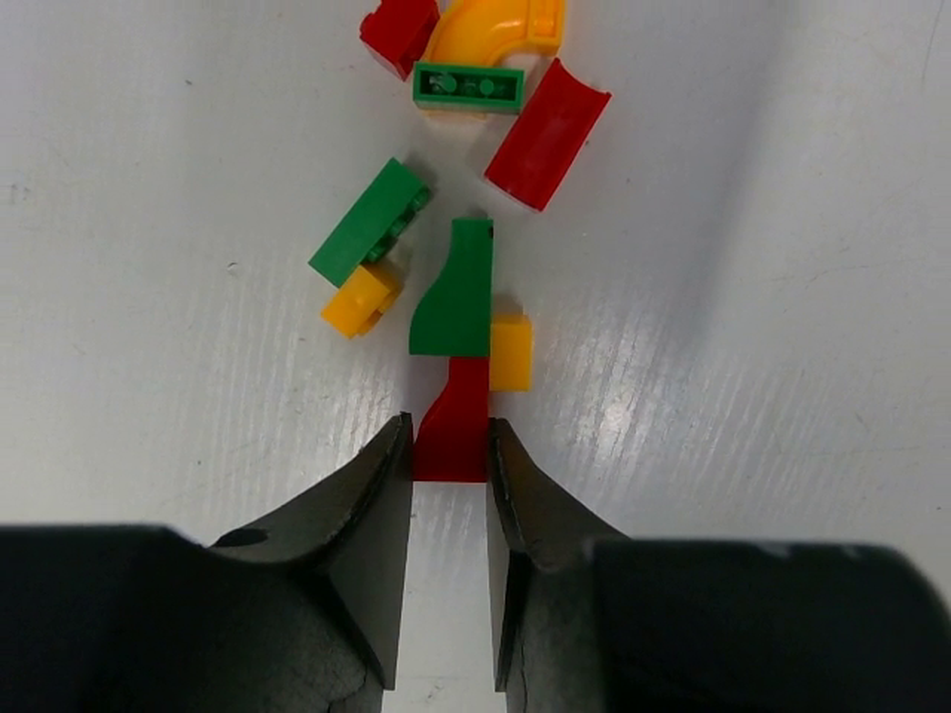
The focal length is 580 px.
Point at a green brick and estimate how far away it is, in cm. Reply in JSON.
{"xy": [450, 88], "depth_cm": 12.4}
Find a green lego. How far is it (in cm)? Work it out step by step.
Location: (388, 207)
Edge pixels: (330, 280), (413, 174)
Size in the image = sqrt((413 - 330)**2 + (280 - 174)**2) = 135 px
True size ~ 3.2 cm
Distance = focal length * true size / size in the image = 580 * 3.2 / 135 = 13.7 cm
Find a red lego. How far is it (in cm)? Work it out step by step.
Location: (537, 155)
Edge pixels: (511, 195), (580, 83)
Size in the image = sqrt((580 - 511)**2 + (195 - 83)**2) = 132 px
True size ~ 3.1 cm
Distance = focal length * true size / size in the image = 580 * 3.1 / 132 = 13.6 cm
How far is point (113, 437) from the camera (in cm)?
16.5
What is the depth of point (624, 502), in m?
0.165
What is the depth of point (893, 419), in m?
0.157
